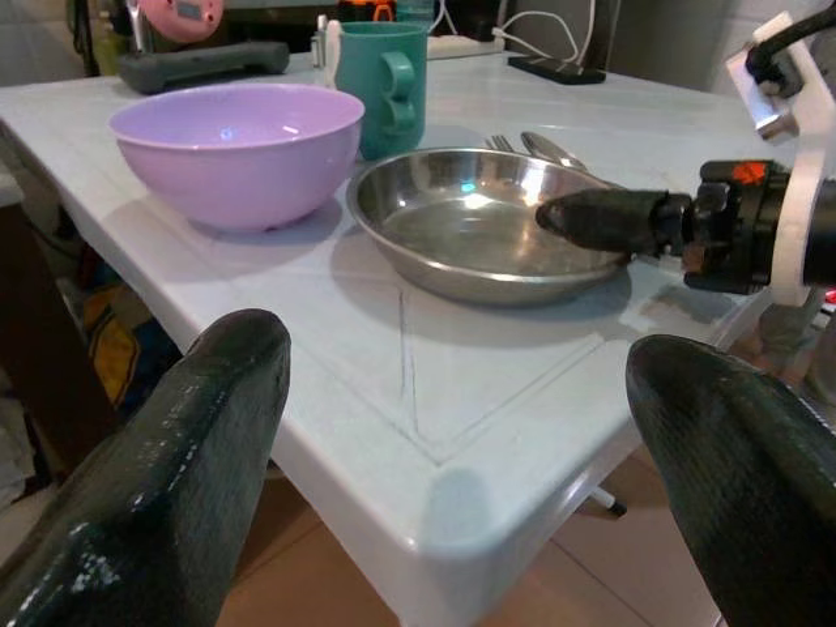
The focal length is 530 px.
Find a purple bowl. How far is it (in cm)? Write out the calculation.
Location: (242, 156)
Opposite edges: (124, 157), (354, 157)
Span in pixels = 354 - 124 = 230 px
Real span ≈ 12.1 cm
Distance = focal length * real span / span in pixels = 530 * 12.1 / 230 = 27.9 cm
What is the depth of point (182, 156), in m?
0.259
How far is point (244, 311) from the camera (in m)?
0.094
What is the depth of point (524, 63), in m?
0.786
